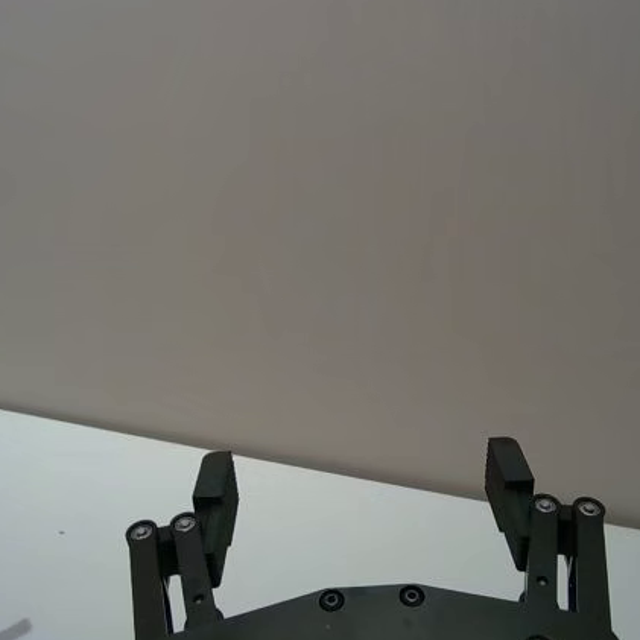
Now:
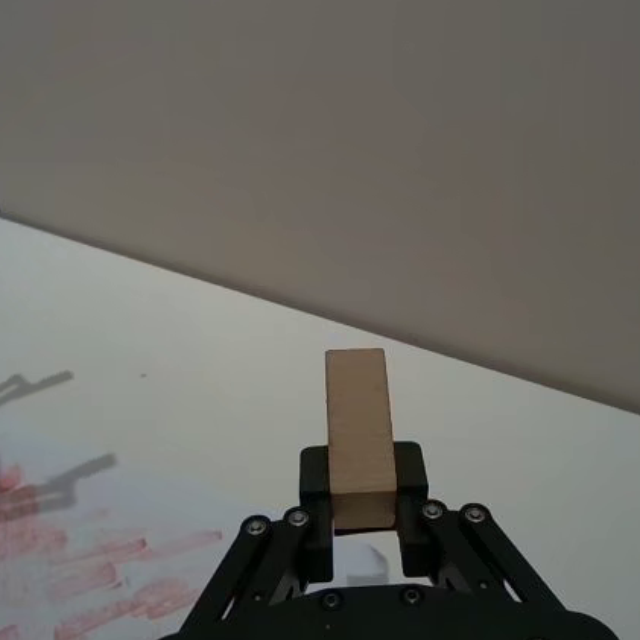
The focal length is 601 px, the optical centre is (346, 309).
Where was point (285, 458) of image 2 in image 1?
hidden
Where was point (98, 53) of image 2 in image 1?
[19, 230]
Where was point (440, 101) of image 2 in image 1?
[331, 255]
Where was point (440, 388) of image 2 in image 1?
[359, 516]
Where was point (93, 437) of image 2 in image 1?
[5, 607]
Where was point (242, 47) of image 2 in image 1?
[156, 220]
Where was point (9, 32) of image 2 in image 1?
out of view
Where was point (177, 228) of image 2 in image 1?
[94, 386]
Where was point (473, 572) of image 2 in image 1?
on the gripper
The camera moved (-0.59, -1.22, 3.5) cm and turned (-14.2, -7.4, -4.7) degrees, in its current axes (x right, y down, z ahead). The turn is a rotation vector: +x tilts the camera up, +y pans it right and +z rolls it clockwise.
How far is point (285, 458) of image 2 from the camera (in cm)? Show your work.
Match in image 1: hidden, so can't triangulate
Depth ≈ 35.4 cm
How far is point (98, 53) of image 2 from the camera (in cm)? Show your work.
Match in image 1: (19, 230)
Lens distortion: small
With the camera's turn undone = (19, 230) rotated by (14.2, 7.4, 4.7) degrees = (109, 55)
Parallax in x = 109 − 98 = 11 px
Pixels from centre = 109 − 346 = -237 px
Depth = (focal length × move right − pixels from centre × move ahead) ÷ parallax = (601 × (-0.59) − (-237) × 3.5) ÷ 11 = (-354.59 − (-829.5)) ÷ 11 = 474.91 ÷ 11 = 43.2 cm
